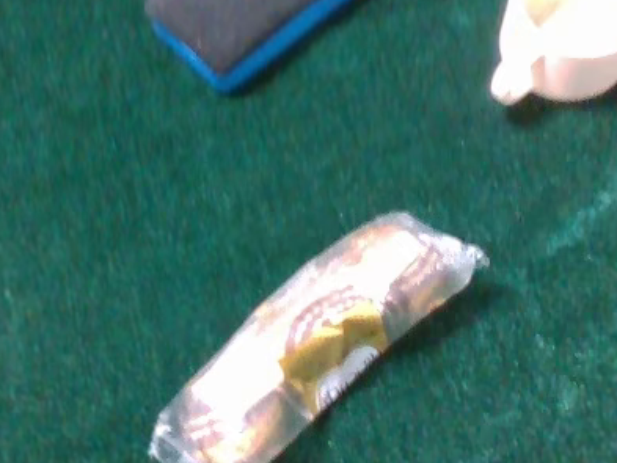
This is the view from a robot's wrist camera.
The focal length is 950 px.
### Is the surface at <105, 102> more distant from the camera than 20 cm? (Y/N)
Y.

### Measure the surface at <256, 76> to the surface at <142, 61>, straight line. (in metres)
0.053 m.

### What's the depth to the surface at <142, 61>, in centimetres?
42.4 cm.

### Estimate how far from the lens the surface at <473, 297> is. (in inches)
14.9 in.

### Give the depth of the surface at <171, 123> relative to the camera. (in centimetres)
41.1 cm.

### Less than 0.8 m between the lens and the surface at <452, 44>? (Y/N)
Y.

